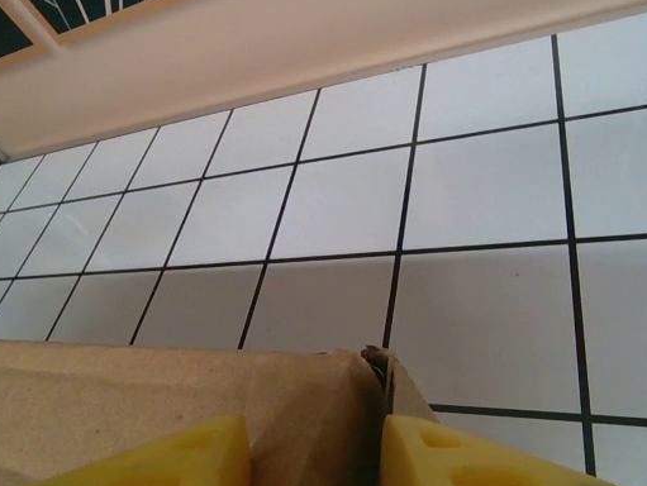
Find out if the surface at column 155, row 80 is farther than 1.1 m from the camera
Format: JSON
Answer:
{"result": false}
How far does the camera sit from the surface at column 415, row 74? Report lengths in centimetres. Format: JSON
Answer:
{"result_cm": 43.1}
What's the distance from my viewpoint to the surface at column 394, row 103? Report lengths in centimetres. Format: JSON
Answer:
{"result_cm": 41.9}
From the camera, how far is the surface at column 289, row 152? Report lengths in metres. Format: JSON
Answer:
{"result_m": 0.435}
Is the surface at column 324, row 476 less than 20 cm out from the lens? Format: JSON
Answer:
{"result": true}
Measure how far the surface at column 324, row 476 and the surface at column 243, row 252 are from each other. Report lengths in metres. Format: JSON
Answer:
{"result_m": 0.301}
